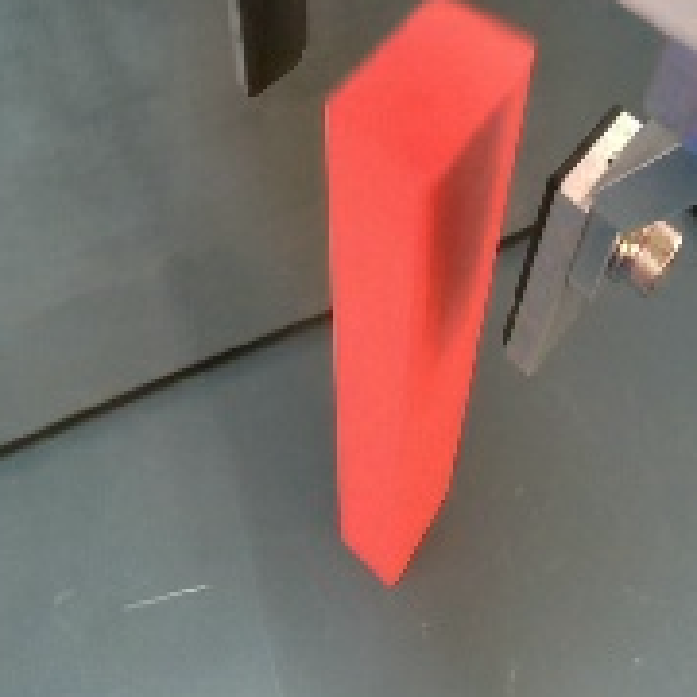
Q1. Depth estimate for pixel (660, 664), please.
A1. 21.5 cm from the camera.

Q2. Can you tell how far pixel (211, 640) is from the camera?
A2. I'd estimate 22.0 cm.

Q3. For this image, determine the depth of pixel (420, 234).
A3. I'd say 11.5 cm.

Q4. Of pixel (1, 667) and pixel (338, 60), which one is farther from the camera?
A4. Pixel (338, 60) is more distant.

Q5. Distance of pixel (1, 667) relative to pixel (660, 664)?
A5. approx 23.1 cm

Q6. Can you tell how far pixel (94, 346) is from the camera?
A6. Roughly 25.1 cm.

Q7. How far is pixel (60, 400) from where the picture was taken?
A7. 25.0 cm, roughly.

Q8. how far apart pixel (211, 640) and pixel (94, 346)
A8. ~10.1 cm

